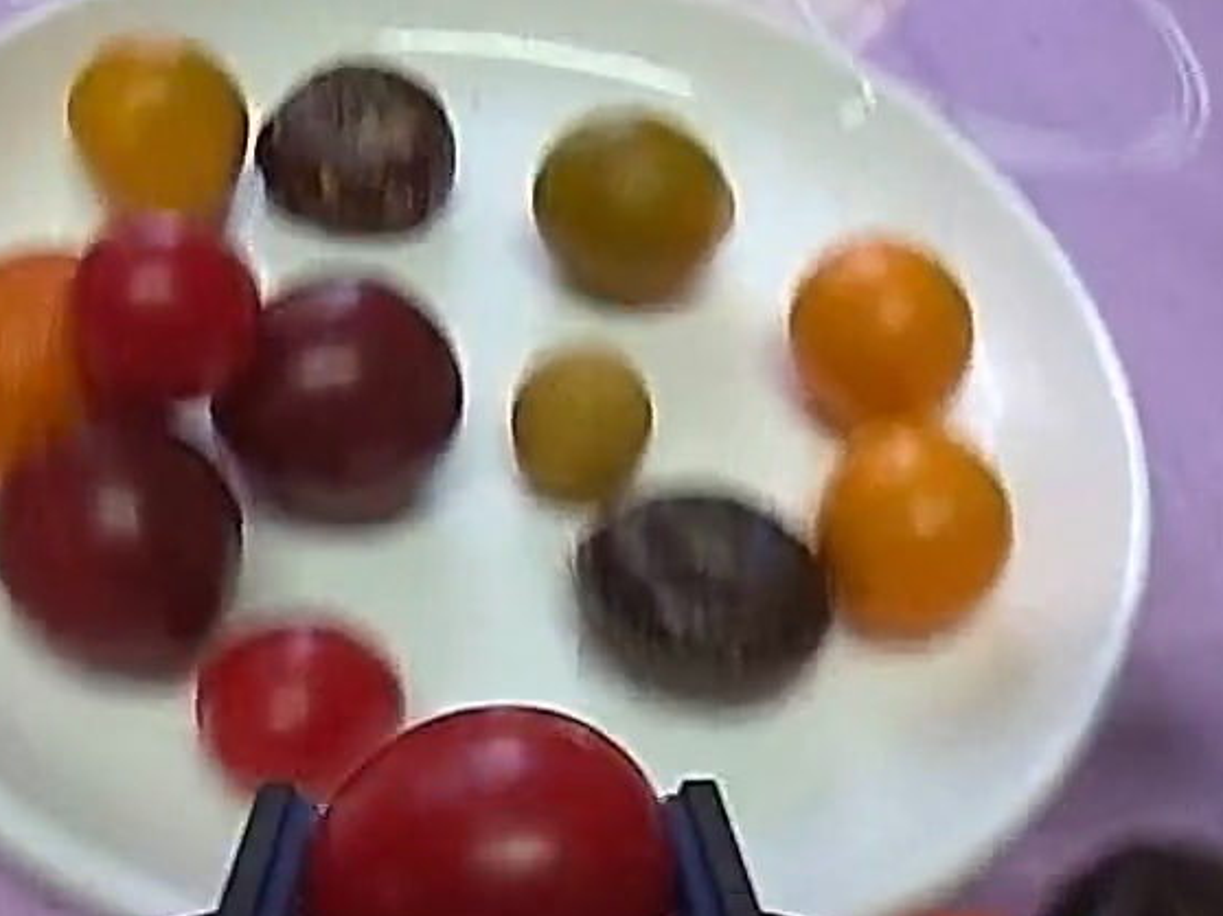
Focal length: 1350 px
Seen from the camera, does reaching the small red tomato near [301, 708] from its left put the hand between the dark wrinkled fruit near [702, 599] and the small red tomato near [301, 708]?
no
After trading the spots of the dark wrinkled fruit near [702, 599] and the small red tomato near [301, 708], which way would the dark wrinkled fruit near [702, 599] have moved in the picture, right or left?
left
